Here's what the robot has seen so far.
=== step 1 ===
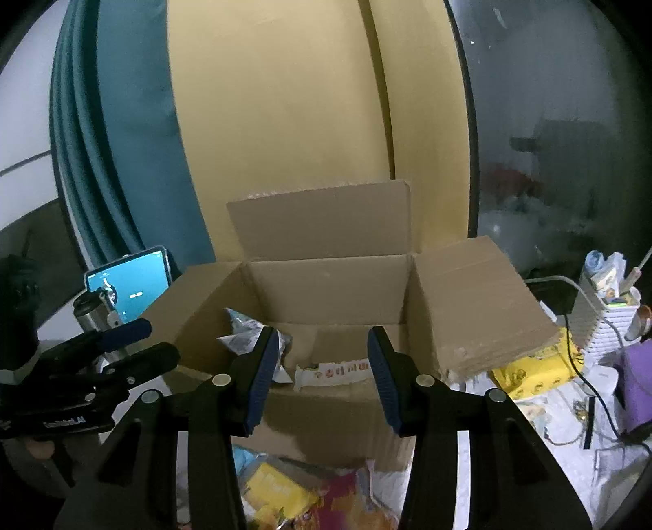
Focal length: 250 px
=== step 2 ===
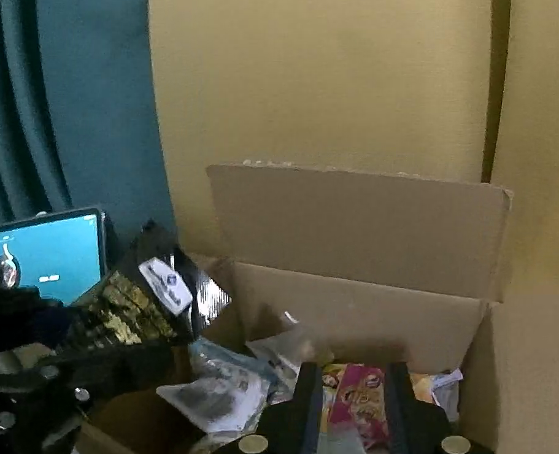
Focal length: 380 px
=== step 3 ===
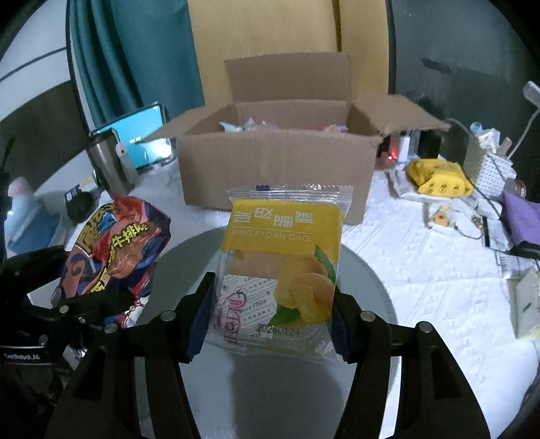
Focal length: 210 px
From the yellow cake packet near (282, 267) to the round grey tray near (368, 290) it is 15.3 centimeters.
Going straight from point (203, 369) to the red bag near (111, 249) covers 14.0 centimeters.
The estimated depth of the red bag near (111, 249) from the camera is 10.5 centimeters.
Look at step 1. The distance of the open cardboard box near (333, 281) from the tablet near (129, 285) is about 44.3 centimeters.
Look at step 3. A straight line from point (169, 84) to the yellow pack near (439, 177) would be 65.1 centimeters long.
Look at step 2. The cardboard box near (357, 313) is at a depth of 35.5 centimeters.
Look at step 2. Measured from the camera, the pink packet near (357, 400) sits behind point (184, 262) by 13.9 centimeters.
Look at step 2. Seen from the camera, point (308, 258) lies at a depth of 35.5 centimeters.
